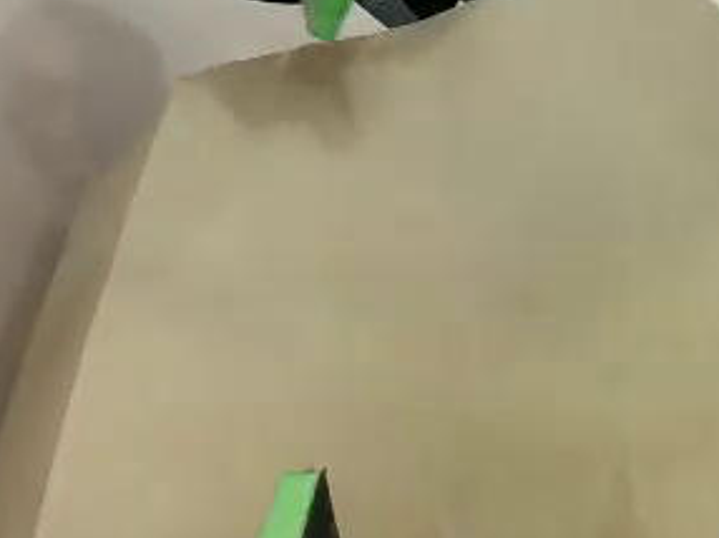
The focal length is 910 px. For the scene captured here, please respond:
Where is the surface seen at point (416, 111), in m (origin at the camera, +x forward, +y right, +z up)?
(0.266, 0.016, 0.046)

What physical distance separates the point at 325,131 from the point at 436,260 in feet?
0.250

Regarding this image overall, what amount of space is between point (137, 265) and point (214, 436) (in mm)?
73

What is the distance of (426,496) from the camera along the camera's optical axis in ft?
0.539

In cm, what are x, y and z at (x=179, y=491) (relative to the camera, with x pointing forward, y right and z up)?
(18.8, -3.9, -4.7)

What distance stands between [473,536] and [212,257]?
4.76 inches

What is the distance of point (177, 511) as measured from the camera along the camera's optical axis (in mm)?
184

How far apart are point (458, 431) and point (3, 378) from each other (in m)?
0.185

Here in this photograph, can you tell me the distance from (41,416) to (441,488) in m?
0.122

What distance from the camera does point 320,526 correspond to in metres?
0.141

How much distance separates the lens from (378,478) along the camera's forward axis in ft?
0.563

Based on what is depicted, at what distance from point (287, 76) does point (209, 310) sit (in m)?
0.111

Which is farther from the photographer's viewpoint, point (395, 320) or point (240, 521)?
point (395, 320)

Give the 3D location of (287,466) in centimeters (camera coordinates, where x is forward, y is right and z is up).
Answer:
(18.3, -1.5, -4.0)

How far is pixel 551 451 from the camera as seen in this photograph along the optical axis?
6.27 inches

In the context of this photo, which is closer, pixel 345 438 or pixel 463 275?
pixel 345 438

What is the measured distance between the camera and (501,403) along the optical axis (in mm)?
173

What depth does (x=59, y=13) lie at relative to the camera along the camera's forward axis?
451 millimetres

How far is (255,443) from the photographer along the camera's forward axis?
7.55 inches

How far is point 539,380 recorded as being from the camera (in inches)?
6.85

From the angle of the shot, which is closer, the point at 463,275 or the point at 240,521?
the point at 240,521
